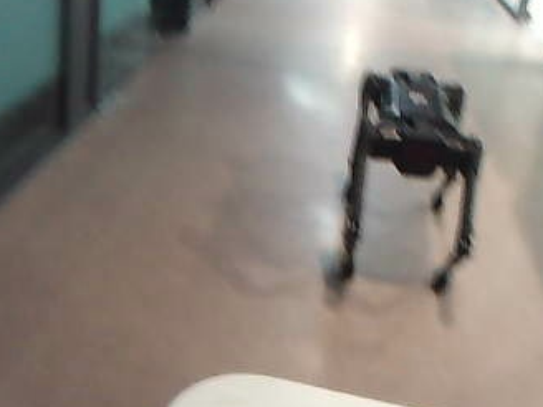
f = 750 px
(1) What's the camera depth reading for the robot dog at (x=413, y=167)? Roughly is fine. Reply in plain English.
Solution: About 1.9 meters from the camera.
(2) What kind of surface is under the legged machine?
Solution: It is on a smooth, slightly shiny brownish indoor floor.
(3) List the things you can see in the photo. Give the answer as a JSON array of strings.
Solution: ["black four-legged robot", "smooth brownish floor", "teal wall or panel", "dark post", "dark object in the background", "pale rounded object at the bottom edge"]
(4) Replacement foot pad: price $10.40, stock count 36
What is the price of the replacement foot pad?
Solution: $10.40
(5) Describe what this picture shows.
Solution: A blurry view of a black four-legged robot on a smooth, shiny floor, with a pale rounded object at the bottom edge.
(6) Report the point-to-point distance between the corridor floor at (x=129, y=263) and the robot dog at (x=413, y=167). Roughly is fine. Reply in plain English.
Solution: It's about 0.8 meters.
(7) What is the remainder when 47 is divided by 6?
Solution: The remainder is 5.
